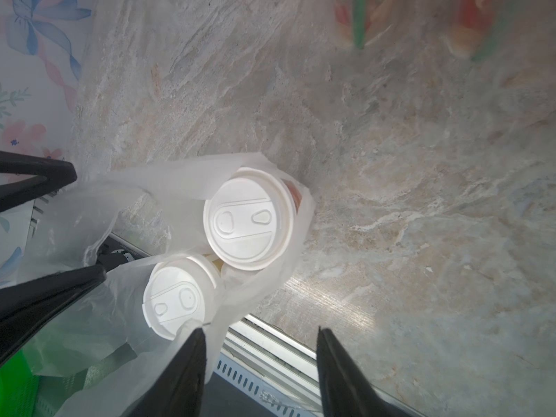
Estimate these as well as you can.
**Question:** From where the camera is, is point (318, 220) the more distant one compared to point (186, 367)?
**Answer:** Yes.

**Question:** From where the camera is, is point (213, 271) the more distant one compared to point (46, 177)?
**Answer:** Yes.

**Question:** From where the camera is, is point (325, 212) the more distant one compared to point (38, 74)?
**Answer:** No.

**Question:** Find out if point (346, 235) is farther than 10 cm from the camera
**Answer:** Yes.

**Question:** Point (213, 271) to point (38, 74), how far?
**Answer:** ~60.5 cm.

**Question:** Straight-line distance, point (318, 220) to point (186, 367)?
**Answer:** ~31.1 cm.

